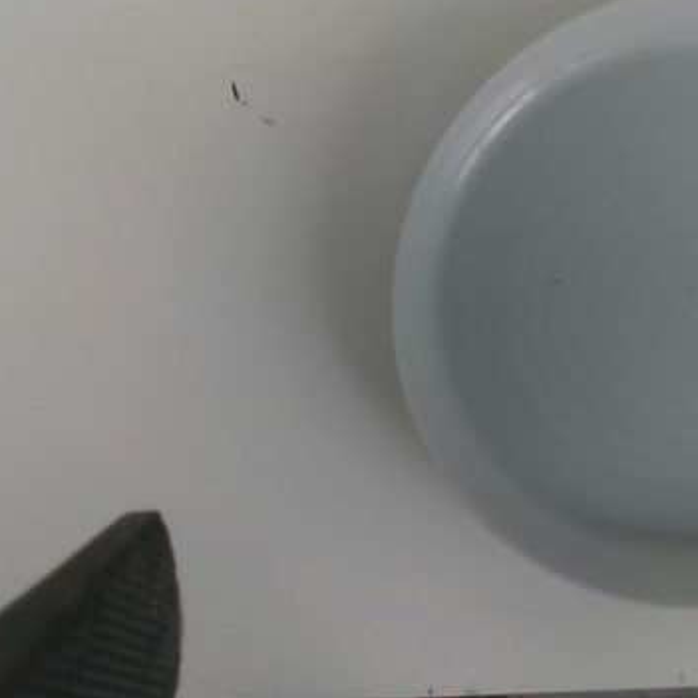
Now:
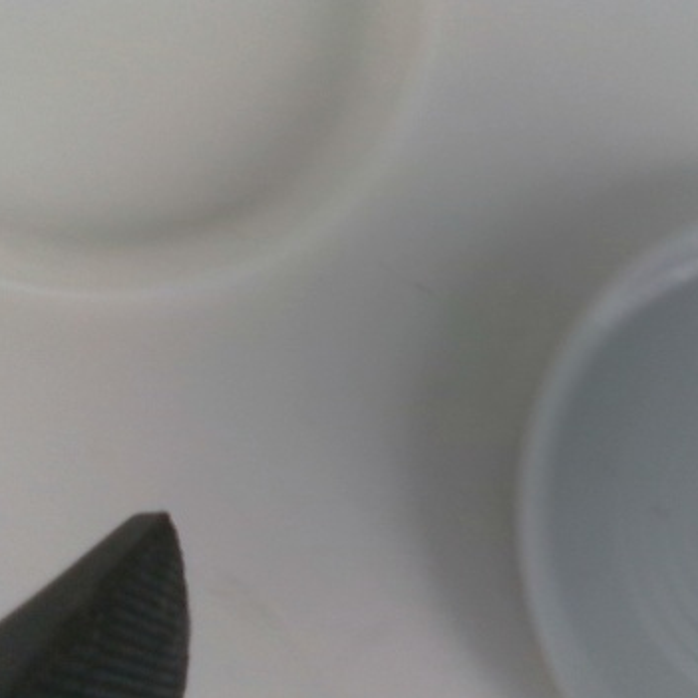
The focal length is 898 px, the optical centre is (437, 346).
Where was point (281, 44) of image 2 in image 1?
out of view
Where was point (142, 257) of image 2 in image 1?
out of view
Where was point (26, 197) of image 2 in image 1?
out of view
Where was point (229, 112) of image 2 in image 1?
out of view
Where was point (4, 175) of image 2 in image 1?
out of view
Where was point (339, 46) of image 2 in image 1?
out of view
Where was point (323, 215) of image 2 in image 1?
out of view
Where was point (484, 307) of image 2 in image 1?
out of view
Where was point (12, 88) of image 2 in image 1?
out of view
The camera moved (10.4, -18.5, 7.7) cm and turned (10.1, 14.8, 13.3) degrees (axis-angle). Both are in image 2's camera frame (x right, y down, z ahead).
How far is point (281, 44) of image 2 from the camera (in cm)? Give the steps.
Match in image 1: out of view, so can't triangulate
Estimated depth ≈ 25.4 cm
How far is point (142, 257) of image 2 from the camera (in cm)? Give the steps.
Match in image 1: out of view, so can't triangulate
Estimated depth ≈ 24.0 cm
